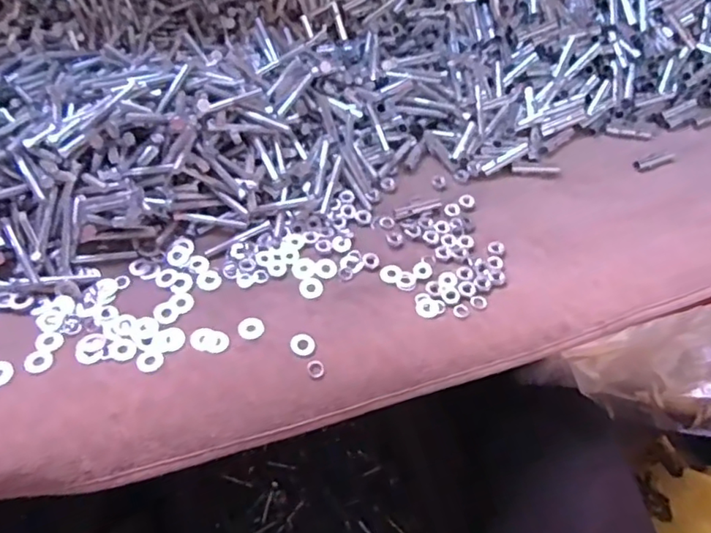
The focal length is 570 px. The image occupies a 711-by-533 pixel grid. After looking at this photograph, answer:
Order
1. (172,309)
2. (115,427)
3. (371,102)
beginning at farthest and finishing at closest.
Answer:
(371,102) > (172,309) > (115,427)

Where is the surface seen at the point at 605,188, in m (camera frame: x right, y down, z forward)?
(0.221, -0.069, 0.503)

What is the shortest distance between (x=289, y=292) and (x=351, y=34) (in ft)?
0.96

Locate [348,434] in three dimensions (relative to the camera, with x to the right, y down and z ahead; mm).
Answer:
(-10, 244, 825)

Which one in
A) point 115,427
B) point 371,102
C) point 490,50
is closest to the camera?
point 115,427

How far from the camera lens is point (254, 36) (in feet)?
1.70

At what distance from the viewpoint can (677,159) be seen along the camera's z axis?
0.53 metres

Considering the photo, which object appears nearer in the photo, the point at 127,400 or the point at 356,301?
the point at 127,400

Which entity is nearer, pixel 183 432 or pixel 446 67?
pixel 183 432

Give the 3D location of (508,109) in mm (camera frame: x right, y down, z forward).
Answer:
(143, -147, 532)

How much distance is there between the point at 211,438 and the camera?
0.37 meters

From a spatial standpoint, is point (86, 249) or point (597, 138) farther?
point (597, 138)

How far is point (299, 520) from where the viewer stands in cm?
65.4

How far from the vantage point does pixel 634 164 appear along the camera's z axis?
0.52 meters

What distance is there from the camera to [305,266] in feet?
1.46

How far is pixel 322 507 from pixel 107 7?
57.7cm

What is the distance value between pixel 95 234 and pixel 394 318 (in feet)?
0.76

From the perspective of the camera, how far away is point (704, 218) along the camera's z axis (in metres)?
0.49

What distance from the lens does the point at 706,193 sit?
1.655 feet

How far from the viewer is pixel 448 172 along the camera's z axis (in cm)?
50.9

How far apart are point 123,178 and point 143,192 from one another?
0.058ft

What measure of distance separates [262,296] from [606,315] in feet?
0.87

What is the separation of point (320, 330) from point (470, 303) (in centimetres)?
11.7
